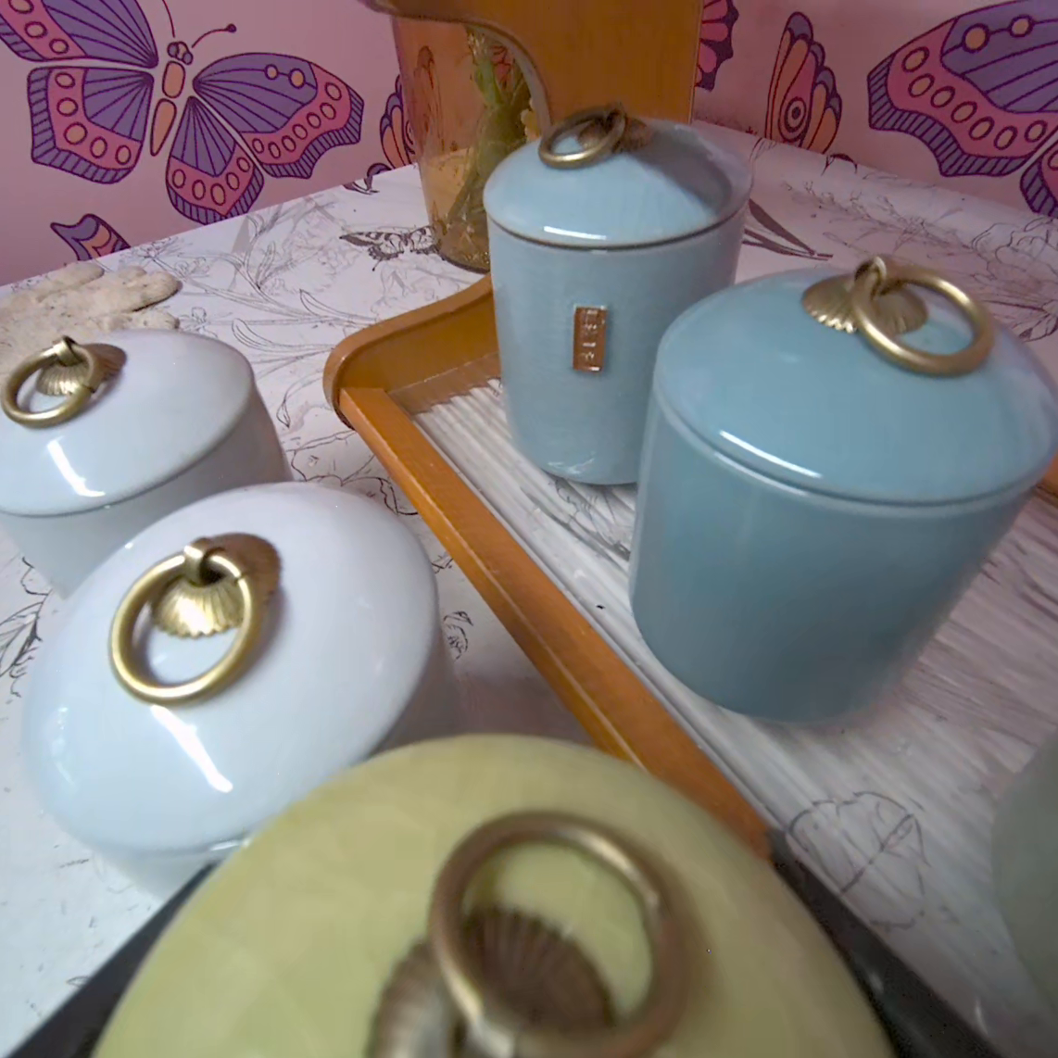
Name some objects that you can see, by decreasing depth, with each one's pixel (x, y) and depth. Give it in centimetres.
amber glass vase: [468, 100], 33.3 cm
blue ceramic jar: [604, 229], 16.9 cm
white ceramic jar: [247, 648], 10.1 cm

